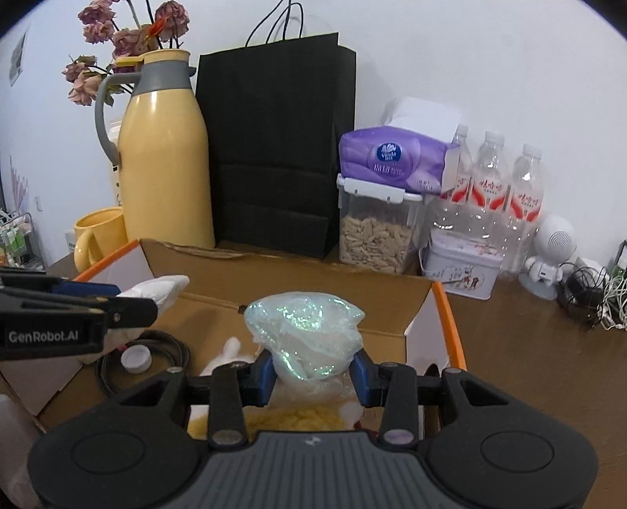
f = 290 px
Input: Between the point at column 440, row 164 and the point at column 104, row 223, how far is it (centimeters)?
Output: approx 45.1 cm
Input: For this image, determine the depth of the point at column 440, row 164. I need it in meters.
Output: Close to 0.280 m.
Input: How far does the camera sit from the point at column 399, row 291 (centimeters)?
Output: Around 25.7 cm.
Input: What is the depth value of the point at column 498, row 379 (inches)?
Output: The point at column 498, row 379 sits about 9.1 in away.
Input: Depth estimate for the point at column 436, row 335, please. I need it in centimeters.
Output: Roughly 20.5 cm from the viewpoint.
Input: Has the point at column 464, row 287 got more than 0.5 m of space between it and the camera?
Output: No
